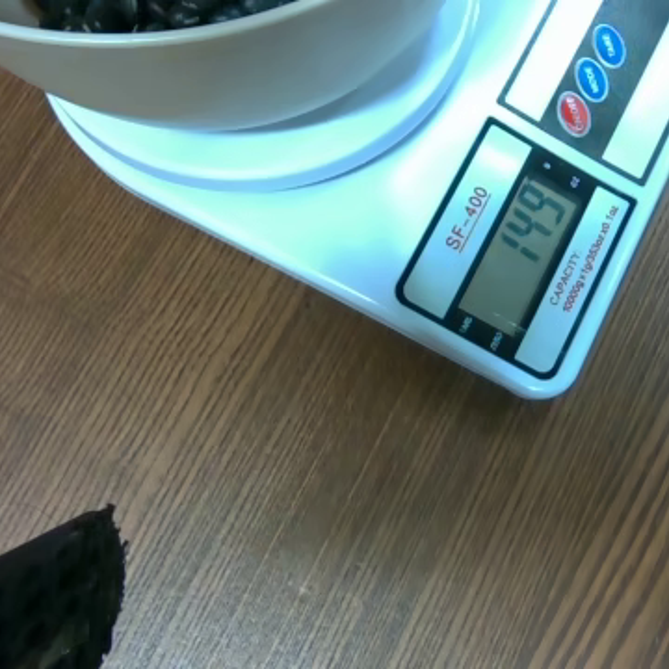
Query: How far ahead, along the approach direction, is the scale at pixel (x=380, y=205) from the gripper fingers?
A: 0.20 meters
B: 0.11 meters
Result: B
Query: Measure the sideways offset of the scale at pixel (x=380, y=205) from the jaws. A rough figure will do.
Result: 0.01 meters left
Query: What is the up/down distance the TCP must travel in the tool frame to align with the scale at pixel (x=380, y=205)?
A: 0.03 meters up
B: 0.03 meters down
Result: A
